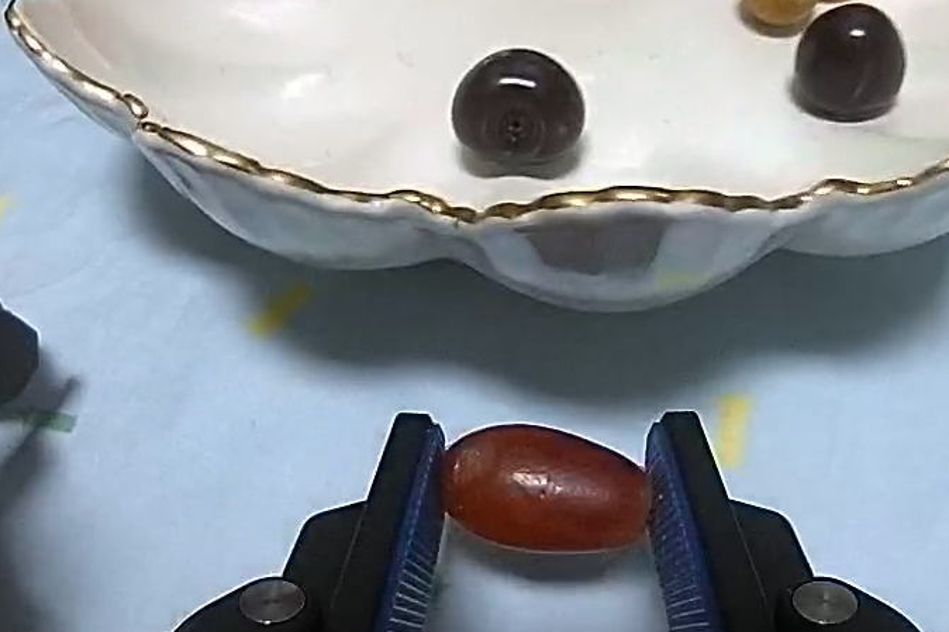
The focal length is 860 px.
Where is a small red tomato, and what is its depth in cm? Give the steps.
Pixel: (518, 482)
Opposite edges: (534, 550), (556, 430)
Span in pixels = sqrt((556 - 534)^2 + (550 - 430)^2) = 122 px
True span: about 1.7 cm
Depth = focal length * true span / span in pixels = 860 * 1.7 / 122 = 12.0 cm
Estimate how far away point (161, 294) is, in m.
0.182
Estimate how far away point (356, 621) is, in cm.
7.3
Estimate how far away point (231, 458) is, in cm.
15.5
